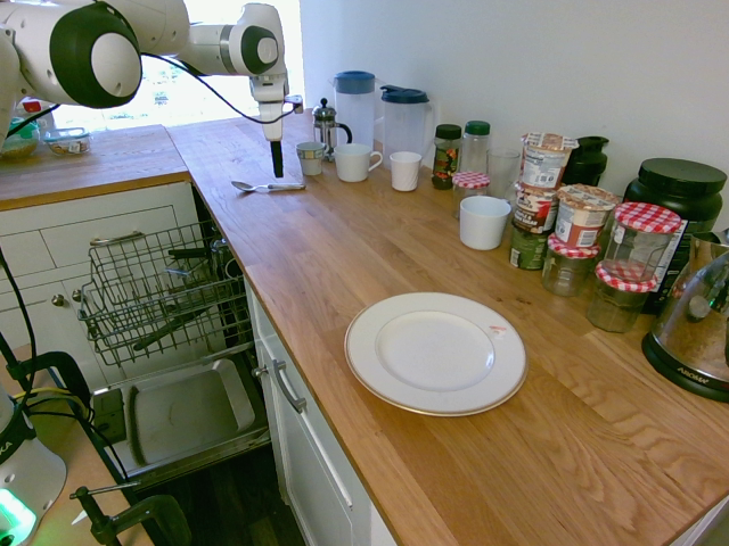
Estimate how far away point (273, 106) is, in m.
0.912
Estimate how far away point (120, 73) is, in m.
0.500
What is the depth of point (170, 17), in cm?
61.3
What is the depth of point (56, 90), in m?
0.498
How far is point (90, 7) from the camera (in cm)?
49.3
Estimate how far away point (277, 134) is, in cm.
93.1
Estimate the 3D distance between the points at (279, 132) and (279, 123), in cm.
1.9
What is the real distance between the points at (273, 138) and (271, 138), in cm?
0.5
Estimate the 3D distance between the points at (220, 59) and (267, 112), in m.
0.127
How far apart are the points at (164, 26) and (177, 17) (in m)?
0.023
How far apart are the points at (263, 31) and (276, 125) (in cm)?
17.5
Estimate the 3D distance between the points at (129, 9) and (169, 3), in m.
0.069
